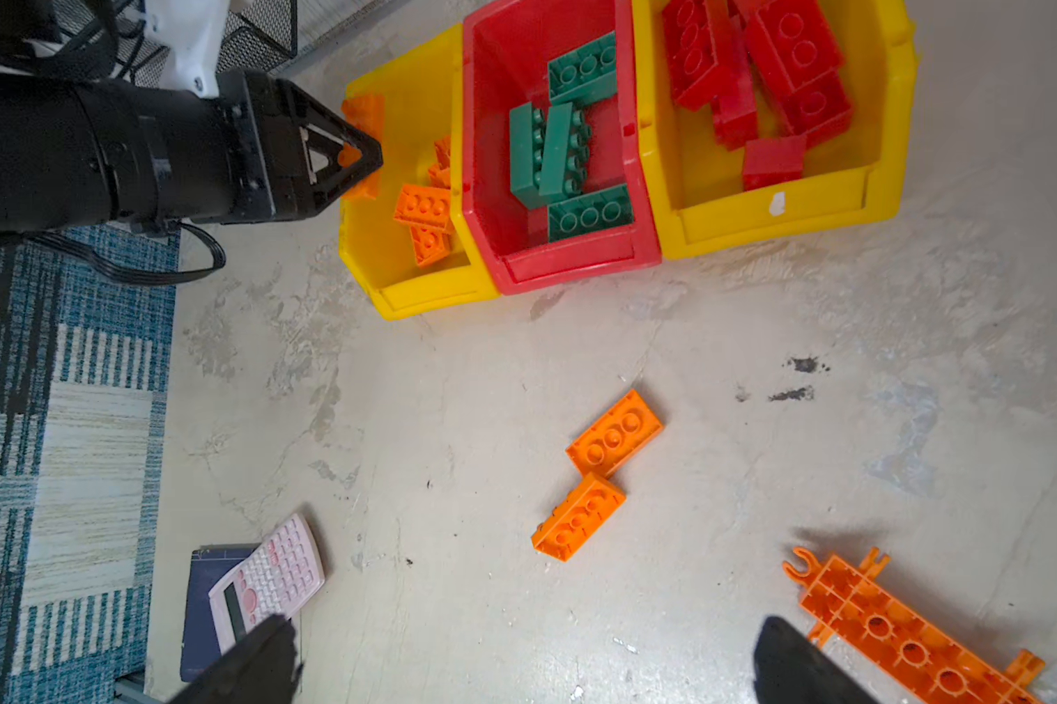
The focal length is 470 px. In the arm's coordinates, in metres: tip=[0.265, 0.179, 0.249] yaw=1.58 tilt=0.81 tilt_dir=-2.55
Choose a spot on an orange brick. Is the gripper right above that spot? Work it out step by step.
Orange brick: at (595, 500)
Going straight down, the gripper lands at: (705, 535)
Offset right in the image ≈ -0.067 m
Offset up in the image ≈ 0.020 m
Image right, in the arm's axes = (cos(yaw), sin(yaw)) = (cos(1.58), sin(1.58)) = (-0.009, 1.000)
Image up, in the arm's axes = (-sin(yaw), cos(yaw)) = (-1.000, -0.009)
Move = offset right × image right + offset up × image up = -0.067 × (-0.009, 1.000) + 0.020 × (-1.000, -0.009) = (-0.019, -0.067) m
Target = tip + move = (0.265, 0.179) + (-0.019, -0.067) = (0.246, 0.112) m
Length of the move = √((-0.019)² + (-0.067)²) = 0.070 m
Lined up (within 0.02 m)? 0.070 ≥ 0.02, so no
